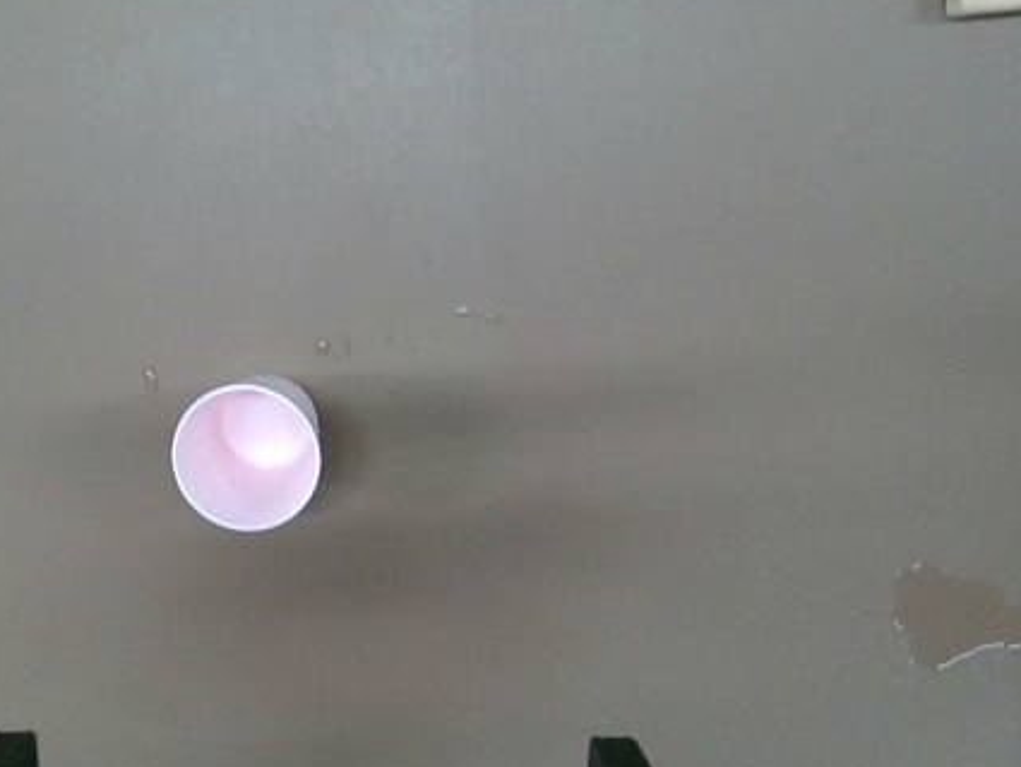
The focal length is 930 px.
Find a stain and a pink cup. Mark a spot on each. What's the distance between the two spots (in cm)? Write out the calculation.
Stain: at (954, 616), depth: about 56.6 cm
Pink cup: at (251, 441), depth: about 53.7 cm
Difference in the image plane: about 44.1 cm
Depth difference = 56.6 - 53.7 = 2.9 cm
Straight-line distance = sqrt(difference in the image plane^2 + depth difference^2) = sqrt(44.1^2 + 2.9^2) = 44.2 cm
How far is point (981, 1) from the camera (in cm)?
48.7
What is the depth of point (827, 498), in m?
0.552
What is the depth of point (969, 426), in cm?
54.0
